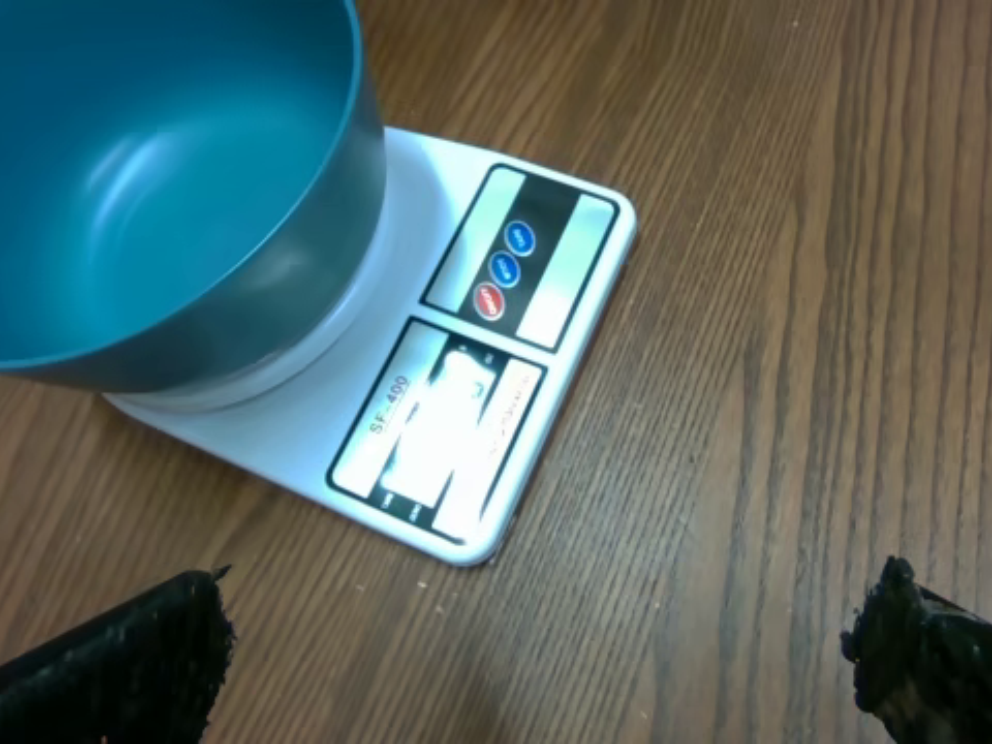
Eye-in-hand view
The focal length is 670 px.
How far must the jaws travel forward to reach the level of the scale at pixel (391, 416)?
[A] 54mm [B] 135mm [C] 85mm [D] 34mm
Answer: [B]
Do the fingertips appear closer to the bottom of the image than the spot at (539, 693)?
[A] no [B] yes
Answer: [A]
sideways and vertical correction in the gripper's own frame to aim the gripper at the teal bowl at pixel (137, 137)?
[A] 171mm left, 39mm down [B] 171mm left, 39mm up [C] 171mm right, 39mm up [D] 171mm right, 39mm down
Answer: [B]
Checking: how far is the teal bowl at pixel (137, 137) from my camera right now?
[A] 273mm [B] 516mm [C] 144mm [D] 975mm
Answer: [A]
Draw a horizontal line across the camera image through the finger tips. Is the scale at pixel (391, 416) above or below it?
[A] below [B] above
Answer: [B]
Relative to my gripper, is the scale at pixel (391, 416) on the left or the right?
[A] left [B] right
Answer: [A]
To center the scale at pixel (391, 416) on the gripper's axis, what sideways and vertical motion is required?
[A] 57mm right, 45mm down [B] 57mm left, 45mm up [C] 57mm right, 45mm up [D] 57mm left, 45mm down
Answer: [D]
